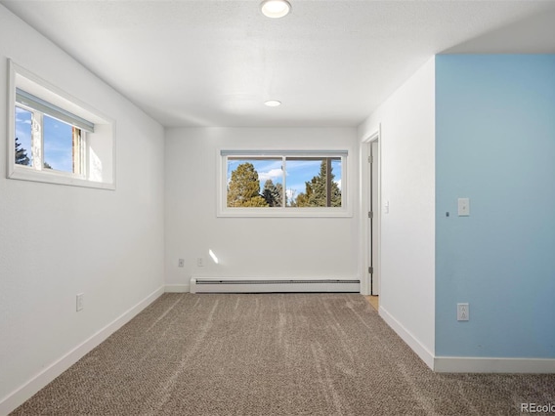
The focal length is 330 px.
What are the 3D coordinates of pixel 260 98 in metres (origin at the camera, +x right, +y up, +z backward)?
(-0.17, 1.11, -3.32)

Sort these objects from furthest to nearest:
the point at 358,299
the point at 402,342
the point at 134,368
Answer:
the point at 358,299 → the point at 402,342 → the point at 134,368

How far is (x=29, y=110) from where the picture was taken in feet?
7.41

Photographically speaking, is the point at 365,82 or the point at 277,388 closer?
the point at 277,388

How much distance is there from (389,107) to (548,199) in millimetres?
1549

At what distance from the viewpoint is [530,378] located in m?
2.27

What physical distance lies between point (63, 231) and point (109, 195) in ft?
2.51

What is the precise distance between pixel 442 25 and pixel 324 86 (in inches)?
45.7

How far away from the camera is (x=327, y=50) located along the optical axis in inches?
90.4

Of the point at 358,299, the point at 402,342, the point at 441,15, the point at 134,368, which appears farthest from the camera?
the point at 358,299

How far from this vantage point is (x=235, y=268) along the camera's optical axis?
180 inches

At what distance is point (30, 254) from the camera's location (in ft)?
6.48

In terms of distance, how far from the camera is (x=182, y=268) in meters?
4.54

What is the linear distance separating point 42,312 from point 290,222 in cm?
307

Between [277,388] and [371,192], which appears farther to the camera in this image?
[371,192]

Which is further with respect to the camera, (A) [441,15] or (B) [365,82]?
(B) [365,82]

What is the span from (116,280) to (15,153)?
1.53 metres

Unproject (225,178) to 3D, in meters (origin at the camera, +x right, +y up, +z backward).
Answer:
(-0.75, 0.43, -4.72)

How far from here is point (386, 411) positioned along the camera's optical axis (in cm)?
187

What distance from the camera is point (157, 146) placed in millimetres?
4304

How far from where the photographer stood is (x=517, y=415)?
1.87m

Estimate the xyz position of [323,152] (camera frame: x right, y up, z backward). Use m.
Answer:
(0.66, 0.78, -4.68)

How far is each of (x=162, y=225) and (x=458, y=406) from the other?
3.79 m
